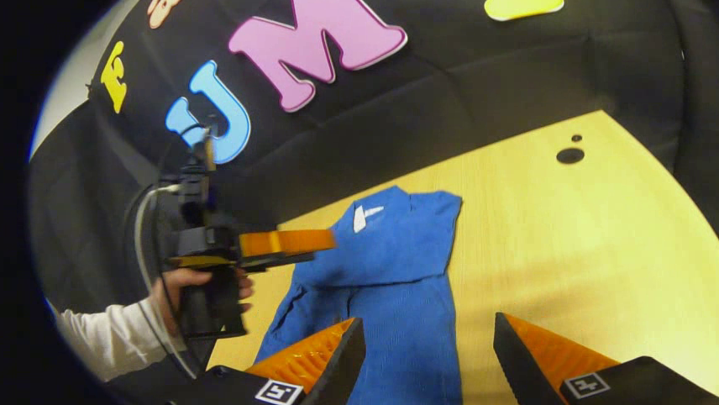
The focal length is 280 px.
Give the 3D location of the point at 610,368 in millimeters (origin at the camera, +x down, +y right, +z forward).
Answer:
(68, 82, 44)

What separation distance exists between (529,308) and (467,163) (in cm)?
42.5

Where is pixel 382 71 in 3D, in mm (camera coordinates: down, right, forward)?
(-309, 33, 499)

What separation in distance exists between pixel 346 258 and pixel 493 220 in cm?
31.0

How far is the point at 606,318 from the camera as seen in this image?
169mm

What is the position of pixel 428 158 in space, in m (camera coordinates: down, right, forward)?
(-0.127, 0.171, 0.653)

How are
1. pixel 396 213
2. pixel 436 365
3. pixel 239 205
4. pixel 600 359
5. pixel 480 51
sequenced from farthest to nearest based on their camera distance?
pixel 239 205, pixel 396 213, pixel 480 51, pixel 436 365, pixel 600 359

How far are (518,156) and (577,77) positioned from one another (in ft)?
0.84

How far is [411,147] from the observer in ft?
2.09

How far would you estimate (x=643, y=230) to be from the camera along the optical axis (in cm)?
19.8

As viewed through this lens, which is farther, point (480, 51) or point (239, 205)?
point (239, 205)

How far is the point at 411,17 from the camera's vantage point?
1.289 feet

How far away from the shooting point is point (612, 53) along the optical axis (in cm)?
28.7

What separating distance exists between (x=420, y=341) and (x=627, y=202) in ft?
1.23

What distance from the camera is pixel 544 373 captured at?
0.06 meters

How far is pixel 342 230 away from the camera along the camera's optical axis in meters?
0.67

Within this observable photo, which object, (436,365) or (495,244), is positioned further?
(495,244)

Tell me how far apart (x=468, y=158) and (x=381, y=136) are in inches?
8.58

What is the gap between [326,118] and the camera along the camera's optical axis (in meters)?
0.62

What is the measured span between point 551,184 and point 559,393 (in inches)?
17.29

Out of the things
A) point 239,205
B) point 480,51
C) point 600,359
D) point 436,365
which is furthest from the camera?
point 239,205

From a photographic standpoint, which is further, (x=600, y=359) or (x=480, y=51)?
(x=480, y=51)

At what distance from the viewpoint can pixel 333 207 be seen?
0.84 meters
